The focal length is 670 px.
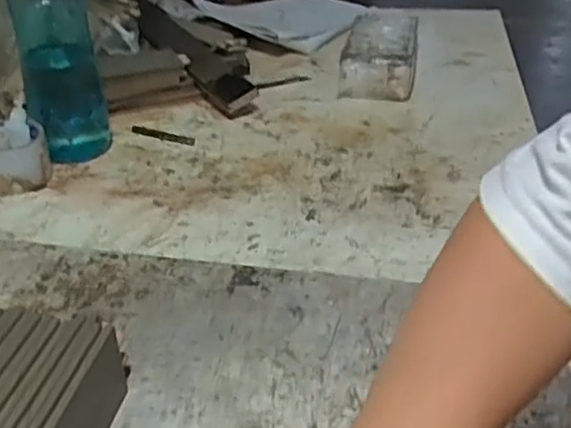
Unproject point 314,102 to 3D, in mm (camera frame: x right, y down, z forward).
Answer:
(44, -169, 1029)

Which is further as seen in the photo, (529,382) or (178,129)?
(178,129)

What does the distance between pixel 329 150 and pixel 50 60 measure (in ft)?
1.218

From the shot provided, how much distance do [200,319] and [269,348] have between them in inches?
2.84

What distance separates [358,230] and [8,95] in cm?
55.0

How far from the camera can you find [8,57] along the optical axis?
98.6 cm

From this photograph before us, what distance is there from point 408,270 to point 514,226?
13.74 inches

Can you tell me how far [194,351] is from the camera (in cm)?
54.2

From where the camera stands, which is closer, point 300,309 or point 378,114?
point 300,309

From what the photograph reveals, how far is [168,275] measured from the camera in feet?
2.083

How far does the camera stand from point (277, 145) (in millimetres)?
902

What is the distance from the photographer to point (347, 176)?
82.5cm

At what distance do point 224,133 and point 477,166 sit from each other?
1.122ft

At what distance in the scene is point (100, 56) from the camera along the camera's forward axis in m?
1.087

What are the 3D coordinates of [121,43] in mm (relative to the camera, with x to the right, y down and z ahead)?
(-258, -269, 1066)

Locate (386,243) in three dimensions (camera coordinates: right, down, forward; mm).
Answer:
(103, 30, 685)

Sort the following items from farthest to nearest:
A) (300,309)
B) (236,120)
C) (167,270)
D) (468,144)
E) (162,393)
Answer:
(236,120)
(468,144)
(167,270)
(300,309)
(162,393)

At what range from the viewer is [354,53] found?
1.022 meters

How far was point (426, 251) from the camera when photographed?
2.253 ft

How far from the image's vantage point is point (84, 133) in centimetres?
87.7

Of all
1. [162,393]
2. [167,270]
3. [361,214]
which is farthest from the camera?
[361,214]

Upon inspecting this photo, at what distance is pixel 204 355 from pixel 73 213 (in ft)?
1.014

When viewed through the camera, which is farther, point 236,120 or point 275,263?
point 236,120
